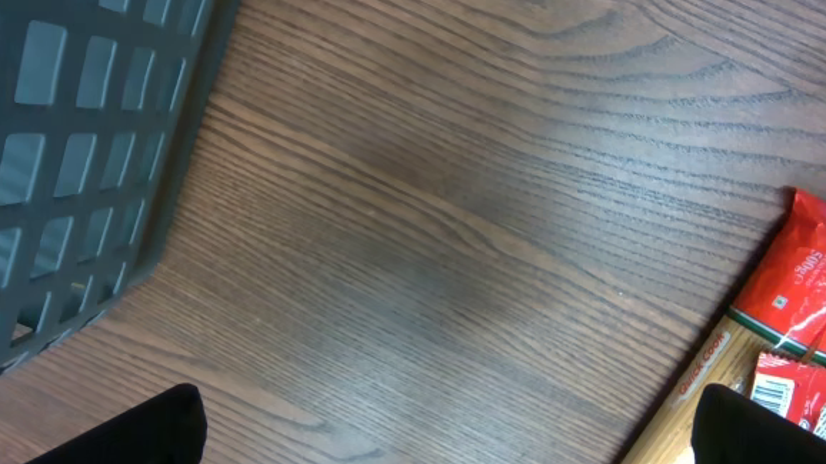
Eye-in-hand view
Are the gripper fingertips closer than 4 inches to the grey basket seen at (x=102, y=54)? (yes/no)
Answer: No
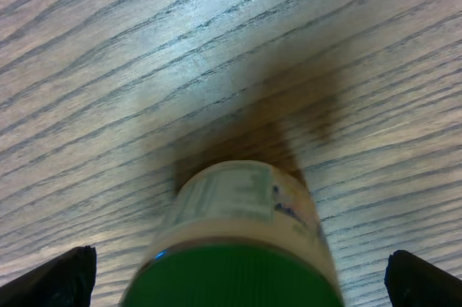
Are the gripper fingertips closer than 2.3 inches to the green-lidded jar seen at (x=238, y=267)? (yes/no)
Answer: Yes
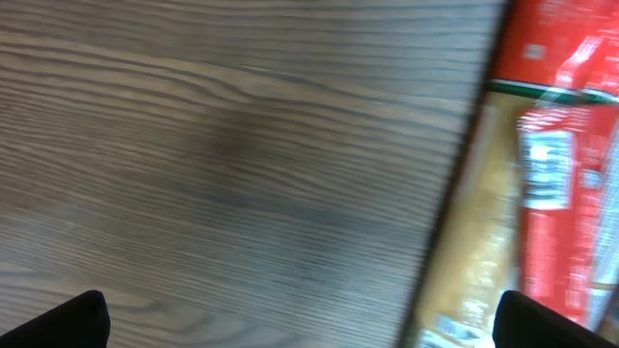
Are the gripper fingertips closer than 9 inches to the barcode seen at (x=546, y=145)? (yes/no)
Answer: Yes
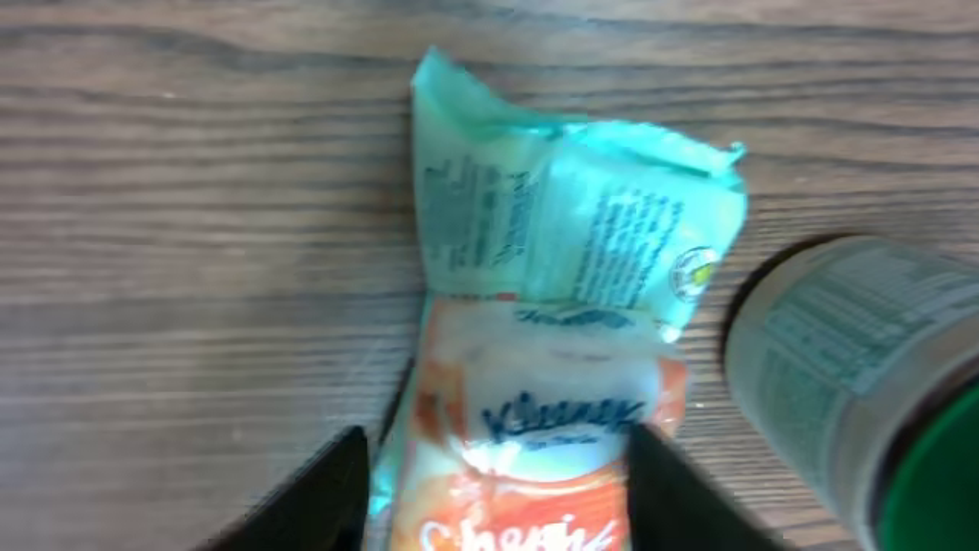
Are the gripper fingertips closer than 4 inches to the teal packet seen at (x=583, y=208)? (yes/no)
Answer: Yes
